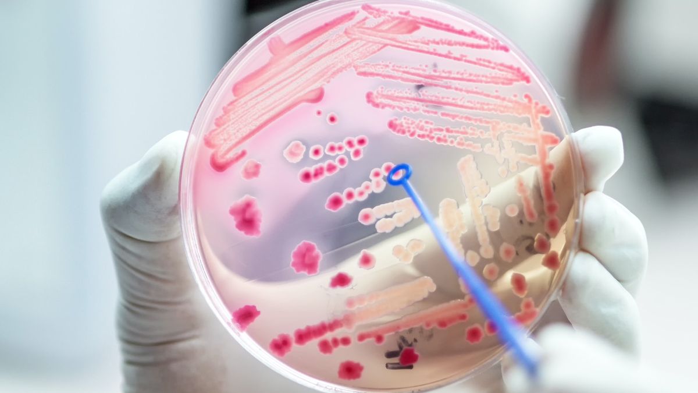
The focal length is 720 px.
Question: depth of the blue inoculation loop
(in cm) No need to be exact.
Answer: approx. 16 cm

